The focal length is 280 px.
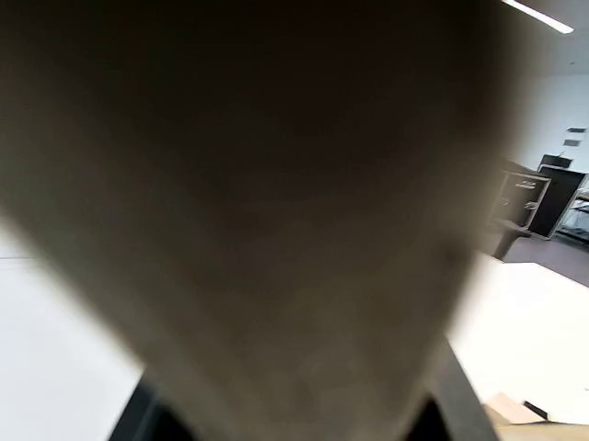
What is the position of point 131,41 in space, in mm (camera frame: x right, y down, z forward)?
(-34, -39, 55)

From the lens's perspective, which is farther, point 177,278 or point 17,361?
point 17,361

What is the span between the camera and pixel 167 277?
0.063m

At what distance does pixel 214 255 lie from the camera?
0.062m

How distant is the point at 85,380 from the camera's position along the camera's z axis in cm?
25.1

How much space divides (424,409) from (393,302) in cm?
2.2

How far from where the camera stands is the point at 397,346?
0.223 ft

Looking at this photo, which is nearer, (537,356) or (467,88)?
(467,88)

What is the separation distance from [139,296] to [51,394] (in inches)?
10.67

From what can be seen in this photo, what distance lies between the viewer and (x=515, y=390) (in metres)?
0.312

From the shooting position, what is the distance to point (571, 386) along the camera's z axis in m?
0.326

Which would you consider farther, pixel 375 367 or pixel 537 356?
pixel 537 356

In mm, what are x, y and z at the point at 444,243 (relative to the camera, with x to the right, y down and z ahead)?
(35, 1, 68)

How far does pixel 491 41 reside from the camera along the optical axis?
78 millimetres

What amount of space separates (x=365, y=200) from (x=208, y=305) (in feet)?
0.142

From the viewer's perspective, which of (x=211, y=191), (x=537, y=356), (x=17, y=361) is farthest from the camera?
(x=537, y=356)

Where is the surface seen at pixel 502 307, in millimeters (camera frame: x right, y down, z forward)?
(352, 117, 487)

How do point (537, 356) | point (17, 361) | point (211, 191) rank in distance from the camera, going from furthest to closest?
point (537, 356) → point (17, 361) → point (211, 191)

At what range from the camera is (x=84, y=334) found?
30.0 cm

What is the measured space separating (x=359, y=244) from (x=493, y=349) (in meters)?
0.423

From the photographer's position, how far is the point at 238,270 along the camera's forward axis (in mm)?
63

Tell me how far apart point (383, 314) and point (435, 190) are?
3.2 centimetres

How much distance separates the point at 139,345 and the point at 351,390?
0.169 ft
